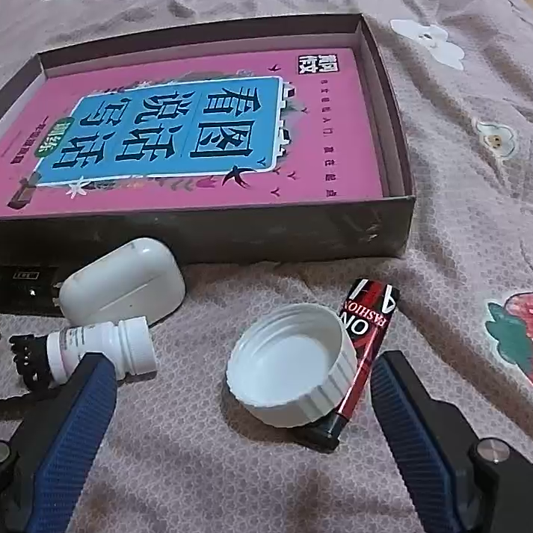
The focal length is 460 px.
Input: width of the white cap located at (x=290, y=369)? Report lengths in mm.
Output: 49 mm
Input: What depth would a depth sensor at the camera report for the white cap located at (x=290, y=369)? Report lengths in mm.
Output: 176 mm
